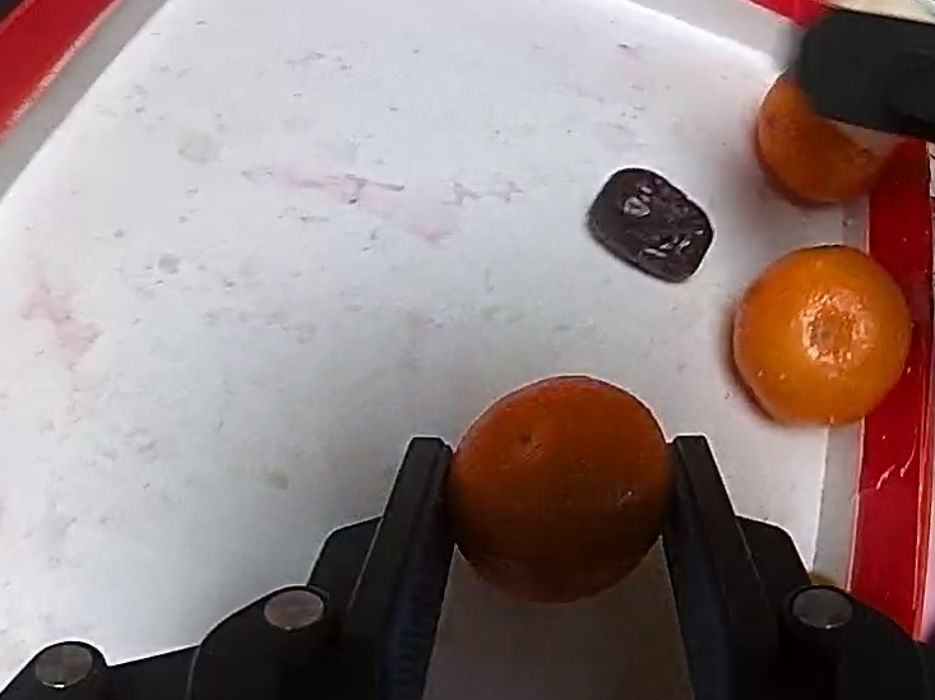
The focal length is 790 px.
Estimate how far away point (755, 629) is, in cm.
7.6
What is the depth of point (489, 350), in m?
0.154
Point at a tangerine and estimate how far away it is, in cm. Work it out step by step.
Pixel: (824, 327)
Edges: (822, 246), (822, 423)
Size in the image = 423 - 246 = 177 px
Physical size ≈ 3.5 cm
Distance = focal length * physical size / size in the image = 790 * 3.5 / 177 = 15.6 cm
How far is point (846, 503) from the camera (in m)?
0.148
